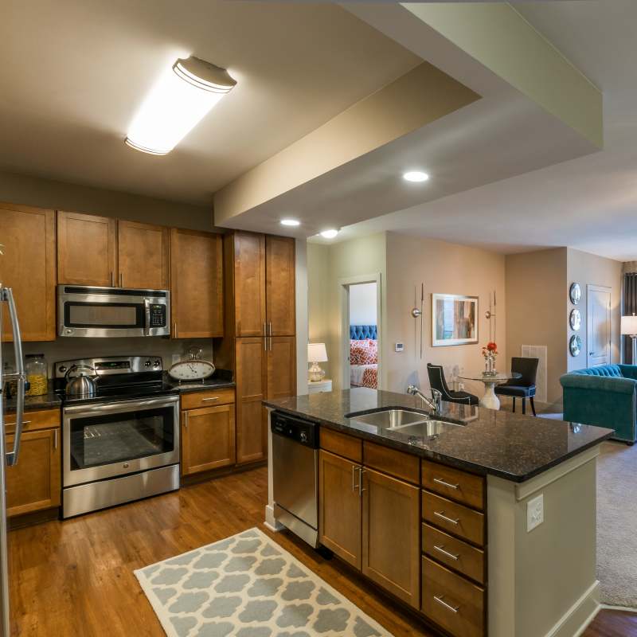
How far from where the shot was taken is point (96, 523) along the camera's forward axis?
3004mm

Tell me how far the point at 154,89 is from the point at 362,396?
7.45 ft

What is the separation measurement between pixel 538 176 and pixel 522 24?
2.09m

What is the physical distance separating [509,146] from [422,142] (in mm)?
433

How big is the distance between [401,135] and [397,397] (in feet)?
5.78

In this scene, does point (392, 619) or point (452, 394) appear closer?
point (392, 619)

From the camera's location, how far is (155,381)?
385cm

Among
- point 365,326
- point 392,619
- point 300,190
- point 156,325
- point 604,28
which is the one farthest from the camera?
point 365,326

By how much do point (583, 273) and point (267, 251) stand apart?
5707 millimetres

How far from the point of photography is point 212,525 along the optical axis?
295 centimetres

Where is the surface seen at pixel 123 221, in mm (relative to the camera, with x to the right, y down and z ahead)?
(-1640, -812, 3529)

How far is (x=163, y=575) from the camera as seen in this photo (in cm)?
237

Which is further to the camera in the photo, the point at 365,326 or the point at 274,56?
the point at 365,326

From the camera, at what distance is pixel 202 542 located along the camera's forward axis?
2.72 metres

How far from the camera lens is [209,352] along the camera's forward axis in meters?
4.29

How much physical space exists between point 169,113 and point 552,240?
570 centimetres

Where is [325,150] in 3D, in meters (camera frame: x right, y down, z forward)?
(0.04, -0.98, 2.44)

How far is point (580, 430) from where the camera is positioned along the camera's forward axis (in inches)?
81.8

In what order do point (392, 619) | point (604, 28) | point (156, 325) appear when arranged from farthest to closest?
point (156, 325)
point (392, 619)
point (604, 28)

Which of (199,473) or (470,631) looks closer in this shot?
(470,631)

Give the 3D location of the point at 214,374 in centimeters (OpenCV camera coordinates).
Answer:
(-103, 56, 418)

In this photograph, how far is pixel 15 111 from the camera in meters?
2.31

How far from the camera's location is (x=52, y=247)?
10.6 ft
